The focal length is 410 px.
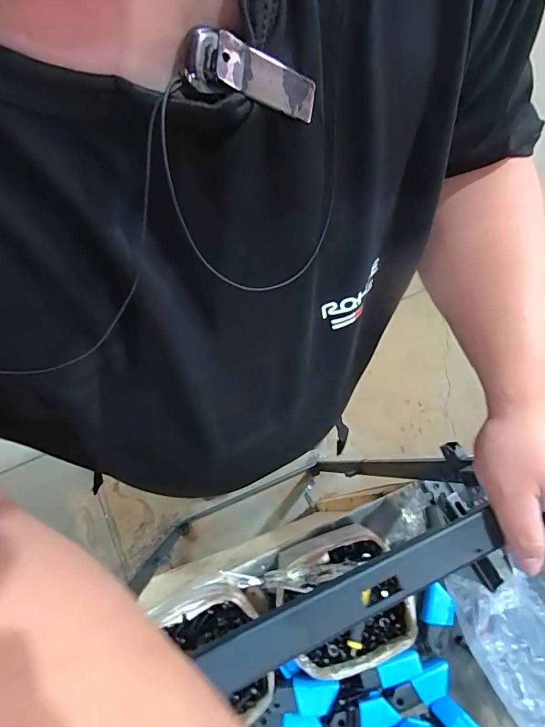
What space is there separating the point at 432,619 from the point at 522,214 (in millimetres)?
508

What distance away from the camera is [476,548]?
0.31 meters

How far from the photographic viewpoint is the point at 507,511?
0.30 metres

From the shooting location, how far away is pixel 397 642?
19.45 inches

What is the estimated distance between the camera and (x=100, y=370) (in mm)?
232

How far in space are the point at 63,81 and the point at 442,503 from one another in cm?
64.7

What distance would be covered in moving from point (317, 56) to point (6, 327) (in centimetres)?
17.6

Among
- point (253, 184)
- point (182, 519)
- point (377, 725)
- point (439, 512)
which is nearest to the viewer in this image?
point (253, 184)

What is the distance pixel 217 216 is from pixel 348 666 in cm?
53.2

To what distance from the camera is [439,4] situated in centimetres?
19.5

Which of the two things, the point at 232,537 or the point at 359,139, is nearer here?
the point at 359,139

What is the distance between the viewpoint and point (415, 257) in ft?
0.99

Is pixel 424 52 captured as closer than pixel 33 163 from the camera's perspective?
No

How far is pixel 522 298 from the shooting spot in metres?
0.33

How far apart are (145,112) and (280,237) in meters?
0.08

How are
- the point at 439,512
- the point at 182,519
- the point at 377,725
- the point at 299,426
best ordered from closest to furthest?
1. the point at 299,426
2. the point at 377,725
3. the point at 439,512
4. the point at 182,519

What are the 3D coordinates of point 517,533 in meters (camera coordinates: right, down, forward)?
(0.174, 0.121, 0.294)

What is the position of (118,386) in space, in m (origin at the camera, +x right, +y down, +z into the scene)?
(-0.093, 0.014, 0.250)

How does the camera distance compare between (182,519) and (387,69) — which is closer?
(387,69)

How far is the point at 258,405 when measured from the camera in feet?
0.98

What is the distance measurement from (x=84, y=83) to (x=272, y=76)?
7.2 cm

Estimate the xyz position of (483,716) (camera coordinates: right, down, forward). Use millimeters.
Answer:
(281, 470, 550)

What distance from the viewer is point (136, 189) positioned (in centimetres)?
18.4
